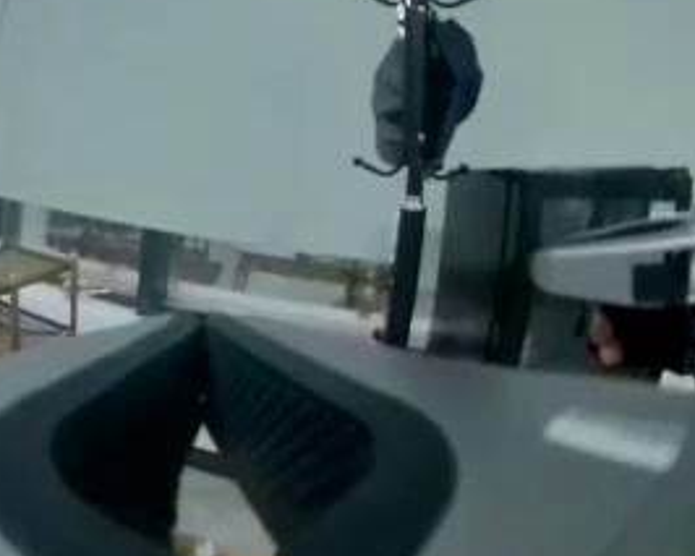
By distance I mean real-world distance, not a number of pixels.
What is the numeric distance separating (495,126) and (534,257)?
68.0 centimetres

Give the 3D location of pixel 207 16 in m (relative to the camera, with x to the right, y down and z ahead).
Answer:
(-0.424, -0.868, 1.075)

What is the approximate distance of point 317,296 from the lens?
153.9 centimetres

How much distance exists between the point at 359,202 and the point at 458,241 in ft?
1.280

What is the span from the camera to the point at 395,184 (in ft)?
4.152

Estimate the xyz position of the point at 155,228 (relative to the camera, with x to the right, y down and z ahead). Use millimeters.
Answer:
(-650, -143, 1273)

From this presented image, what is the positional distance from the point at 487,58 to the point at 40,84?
166.7cm

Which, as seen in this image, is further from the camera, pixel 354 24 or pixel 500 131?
pixel 500 131

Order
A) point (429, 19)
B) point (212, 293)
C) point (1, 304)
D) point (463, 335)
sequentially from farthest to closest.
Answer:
point (212, 293) > point (1, 304) > point (463, 335) > point (429, 19)

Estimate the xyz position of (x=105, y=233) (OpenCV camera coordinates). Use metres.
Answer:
(-0.968, -0.128, 1.437)

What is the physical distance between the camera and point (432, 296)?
1.438 m

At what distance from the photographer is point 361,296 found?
1542 millimetres

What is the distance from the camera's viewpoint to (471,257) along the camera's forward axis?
35.48 inches

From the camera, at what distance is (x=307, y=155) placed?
4.024 ft

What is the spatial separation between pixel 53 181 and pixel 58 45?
1.882 ft

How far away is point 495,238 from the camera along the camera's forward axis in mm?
779

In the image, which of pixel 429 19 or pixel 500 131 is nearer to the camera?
pixel 429 19

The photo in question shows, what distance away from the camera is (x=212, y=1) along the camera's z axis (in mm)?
1059

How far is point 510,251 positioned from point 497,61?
2.574 ft

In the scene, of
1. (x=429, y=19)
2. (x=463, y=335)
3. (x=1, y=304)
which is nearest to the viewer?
(x=429, y=19)

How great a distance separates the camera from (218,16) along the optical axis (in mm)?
1077

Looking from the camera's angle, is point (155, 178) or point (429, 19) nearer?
point (429, 19)

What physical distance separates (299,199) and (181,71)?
1.973 feet
